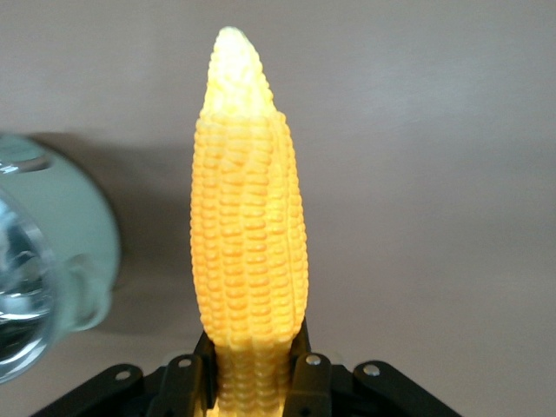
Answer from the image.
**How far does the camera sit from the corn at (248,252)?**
4.6 in.

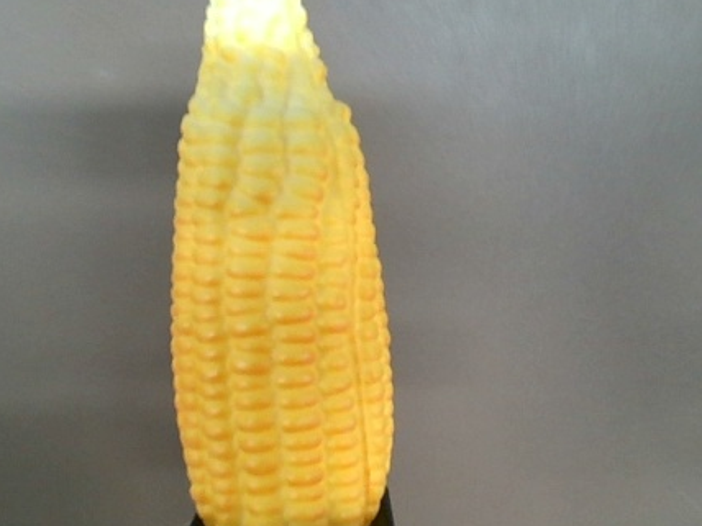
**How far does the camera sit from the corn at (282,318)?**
4.4 in.

